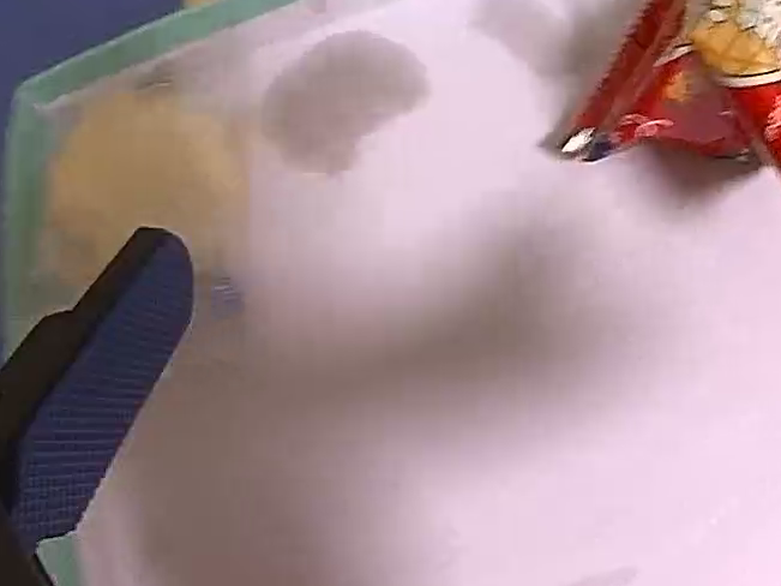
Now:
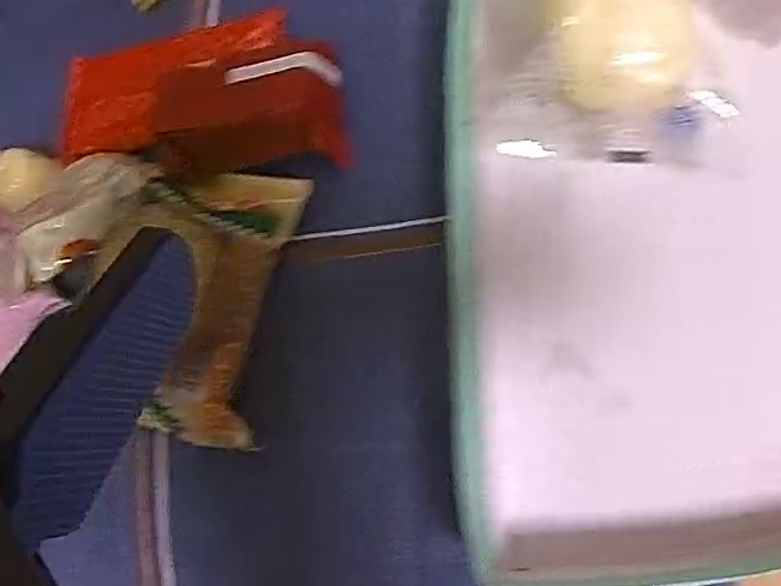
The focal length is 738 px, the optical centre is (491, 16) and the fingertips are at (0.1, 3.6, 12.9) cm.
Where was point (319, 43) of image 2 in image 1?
out of view
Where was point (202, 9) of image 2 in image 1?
out of view
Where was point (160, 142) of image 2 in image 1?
out of view
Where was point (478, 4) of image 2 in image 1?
[27, 173]
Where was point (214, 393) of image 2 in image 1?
out of view
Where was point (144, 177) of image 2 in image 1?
out of view
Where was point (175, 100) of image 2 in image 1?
out of view
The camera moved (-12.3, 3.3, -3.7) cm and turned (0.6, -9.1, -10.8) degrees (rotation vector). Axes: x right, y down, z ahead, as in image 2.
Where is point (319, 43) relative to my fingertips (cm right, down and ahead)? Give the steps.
Same point in image 1: out of view, so can't triangulate
Depth by eye ≈ 29.4 cm
Right of the camera = (x - centre x) · depth / focal length = (319 - 491) · 29.4 / 738 = -6.9 cm
Down from the camera = (y - centre y) · depth / focal length = (43 - 16) · 29.4 / 738 = 1.1 cm
Offset = (right, down, depth) - fingertips = (-6.9, 1.1, 29.4) - (0.1, 3.6, 12.9) = (-7.0, -2.5, 16.5) cm
Would the fingertips close on that exact spot? no
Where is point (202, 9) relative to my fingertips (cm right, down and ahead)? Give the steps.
Same point in image 1: out of view, so can't triangulate
Depth by eye ≈ 34.2 cm
Right of the camera ≈ -14.2 cm
Down from the camera ≈ -0.4 cm
Offset = (right, down, depth) - fingertips = (-14.2, -0.4, 34.2) - (0.1, 3.6, 12.9) = (-14.3, -4.0, 21.3) cm
Would the fingertips close on that exact spot? no
